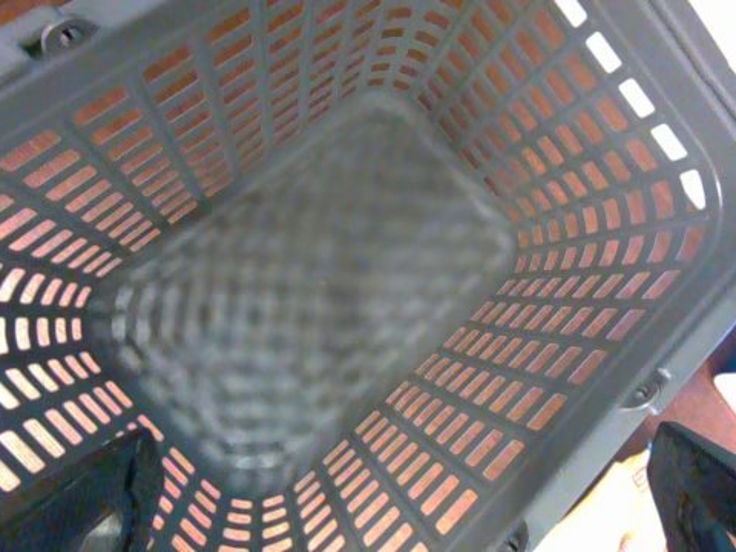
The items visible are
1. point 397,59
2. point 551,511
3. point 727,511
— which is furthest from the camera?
point 397,59

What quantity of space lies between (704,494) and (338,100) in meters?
0.431

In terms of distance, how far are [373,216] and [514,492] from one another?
0.979 feet

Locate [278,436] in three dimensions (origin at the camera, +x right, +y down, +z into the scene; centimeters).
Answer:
(-7.8, 14.0, 44.3)

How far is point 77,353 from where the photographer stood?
0.385m

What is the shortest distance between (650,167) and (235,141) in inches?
11.55

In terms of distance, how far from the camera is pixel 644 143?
311 millimetres

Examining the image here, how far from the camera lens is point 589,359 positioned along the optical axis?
280 millimetres

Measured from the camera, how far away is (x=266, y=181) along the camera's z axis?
0.458 m

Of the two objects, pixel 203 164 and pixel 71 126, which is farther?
pixel 203 164

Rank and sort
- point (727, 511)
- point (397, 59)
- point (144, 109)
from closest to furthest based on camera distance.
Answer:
point (727, 511)
point (144, 109)
point (397, 59)

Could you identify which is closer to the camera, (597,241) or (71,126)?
(71,126)

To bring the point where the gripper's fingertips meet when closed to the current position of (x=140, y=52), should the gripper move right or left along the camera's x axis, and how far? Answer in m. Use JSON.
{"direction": "left", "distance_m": 0.109}

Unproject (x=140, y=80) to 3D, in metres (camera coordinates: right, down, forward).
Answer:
(-0.108, -0.093, 0.246)

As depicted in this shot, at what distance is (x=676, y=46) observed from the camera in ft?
0.847

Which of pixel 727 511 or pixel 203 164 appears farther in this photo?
pixel 203 164

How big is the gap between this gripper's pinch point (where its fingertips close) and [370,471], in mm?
276

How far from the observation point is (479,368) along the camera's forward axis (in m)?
0.372

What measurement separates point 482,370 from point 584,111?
0.653 ft

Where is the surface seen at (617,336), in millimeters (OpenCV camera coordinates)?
(145, 35, 278)

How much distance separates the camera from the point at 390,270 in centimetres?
47.5

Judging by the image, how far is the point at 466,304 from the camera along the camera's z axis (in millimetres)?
481

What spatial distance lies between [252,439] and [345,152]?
0.894 feet

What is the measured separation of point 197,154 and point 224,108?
0.144 ft

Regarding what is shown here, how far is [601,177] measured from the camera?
1.182 feet

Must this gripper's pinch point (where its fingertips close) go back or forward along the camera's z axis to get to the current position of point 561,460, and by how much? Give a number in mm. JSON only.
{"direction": "forward", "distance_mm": 135}

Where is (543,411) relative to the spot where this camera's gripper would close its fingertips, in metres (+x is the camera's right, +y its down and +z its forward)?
(0.091, 0.042, 0.175)
